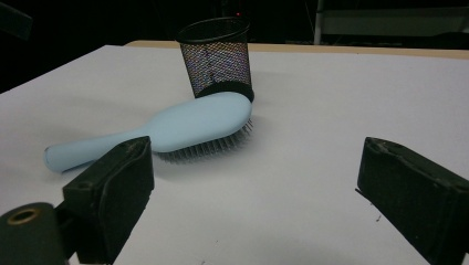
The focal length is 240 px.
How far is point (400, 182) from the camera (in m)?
0.068
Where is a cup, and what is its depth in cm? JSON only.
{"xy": [212, 40], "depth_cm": 25.0}
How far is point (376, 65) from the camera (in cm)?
36.1
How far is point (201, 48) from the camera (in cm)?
25.7
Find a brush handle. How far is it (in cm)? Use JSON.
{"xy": [68, 155], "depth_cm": 24.8}
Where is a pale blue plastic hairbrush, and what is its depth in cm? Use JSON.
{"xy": [200, 126], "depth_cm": 23.1}
